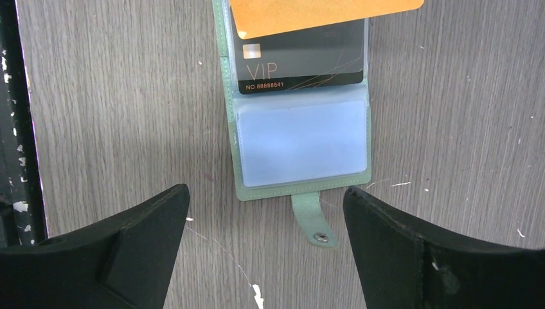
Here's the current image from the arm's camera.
* **the small mint-green folding card holder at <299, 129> approach-axis distance ahead of gripper:** 6 cm.
* **remaining fingertip advance to the orange card at <265, 17>:** 5 cm.
* **fingertip distance (the glossy black VIP card at <307, 58>):** 9 cm.
* **the small mint-green folding card holder side relative to gripper (left/right):** Right.
